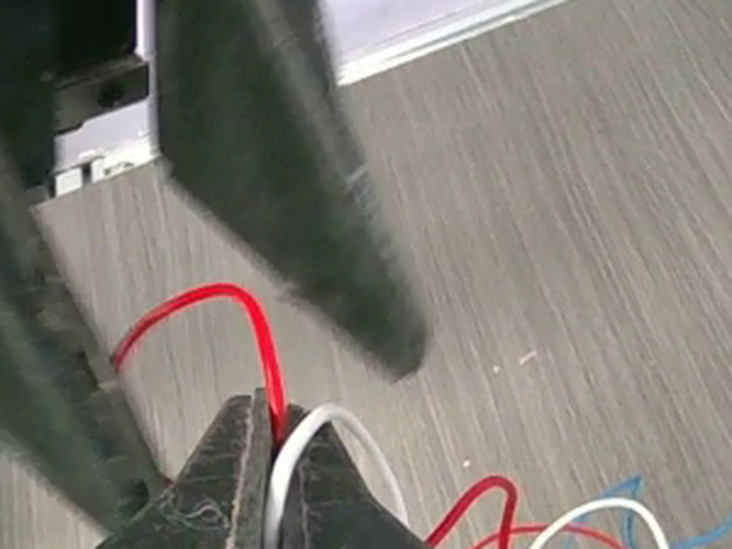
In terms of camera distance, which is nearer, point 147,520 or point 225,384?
point 147,520

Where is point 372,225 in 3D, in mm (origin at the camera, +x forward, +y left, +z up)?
(171, -1, 8)

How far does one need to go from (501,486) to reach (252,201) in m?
0.379

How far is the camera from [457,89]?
2.267 feet

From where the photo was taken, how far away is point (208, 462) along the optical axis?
115 mm

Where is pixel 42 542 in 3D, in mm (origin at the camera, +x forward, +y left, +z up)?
(594, 187, -155)

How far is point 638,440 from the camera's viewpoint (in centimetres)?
53.1

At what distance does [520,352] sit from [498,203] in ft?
0.335

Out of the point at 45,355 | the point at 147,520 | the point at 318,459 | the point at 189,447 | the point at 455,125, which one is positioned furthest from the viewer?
the point at 455,125

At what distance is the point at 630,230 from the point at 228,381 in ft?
0.804

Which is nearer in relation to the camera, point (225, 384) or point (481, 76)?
point (225, 384)

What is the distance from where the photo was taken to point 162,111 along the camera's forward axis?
196mm

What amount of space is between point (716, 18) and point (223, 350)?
1.187 feet

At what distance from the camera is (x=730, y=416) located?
52.4 cm

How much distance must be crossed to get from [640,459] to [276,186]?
15.31 inches

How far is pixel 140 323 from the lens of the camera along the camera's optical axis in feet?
2.150

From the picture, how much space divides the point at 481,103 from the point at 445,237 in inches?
4.04

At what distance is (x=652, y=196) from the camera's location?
1.985ft

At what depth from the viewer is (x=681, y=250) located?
582 millimetres

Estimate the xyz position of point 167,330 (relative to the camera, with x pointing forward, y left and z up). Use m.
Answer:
(0.653, 0.125, -0.035)

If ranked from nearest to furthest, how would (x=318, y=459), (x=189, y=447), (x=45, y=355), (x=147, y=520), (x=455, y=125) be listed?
(x=147, y=520)
(x=318, y=459)
(x=45, y=355)
(x=189, y=447)
(x=455, y=125)

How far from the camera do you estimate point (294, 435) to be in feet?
0.410

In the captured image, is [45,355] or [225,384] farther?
[225,384]
